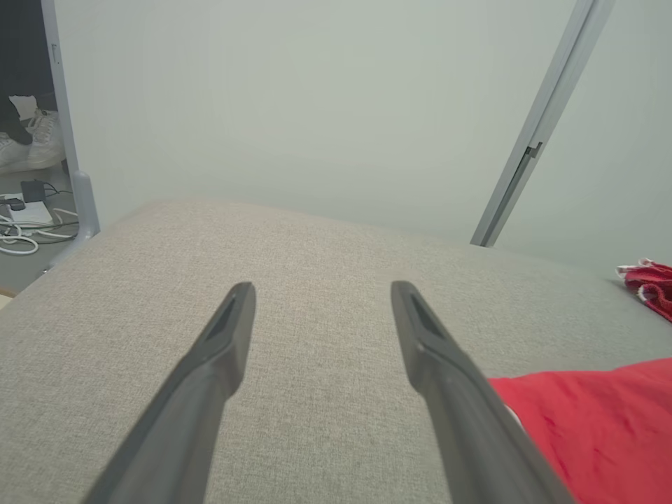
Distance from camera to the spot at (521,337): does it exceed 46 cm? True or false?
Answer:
false
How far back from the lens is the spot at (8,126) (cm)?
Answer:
Roughly 121.9 cm.
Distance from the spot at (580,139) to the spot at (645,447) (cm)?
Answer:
It's about 69.4 cm.
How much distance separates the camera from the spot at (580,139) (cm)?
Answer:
I'd estimate 73.2 cm.
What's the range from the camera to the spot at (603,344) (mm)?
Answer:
Roughly 360 mm from the viewpoint.
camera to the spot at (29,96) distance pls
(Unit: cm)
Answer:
Somewhere near 123.3 cm.
